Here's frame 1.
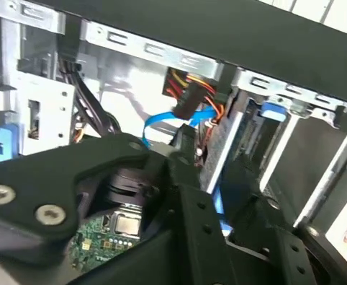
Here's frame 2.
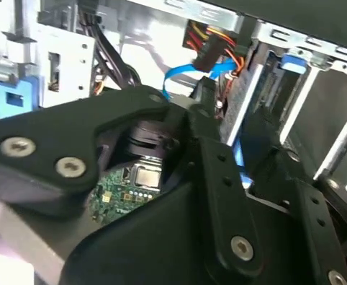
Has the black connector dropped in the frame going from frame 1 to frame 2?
No.
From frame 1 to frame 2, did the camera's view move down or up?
Down.
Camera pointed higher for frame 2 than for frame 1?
No.
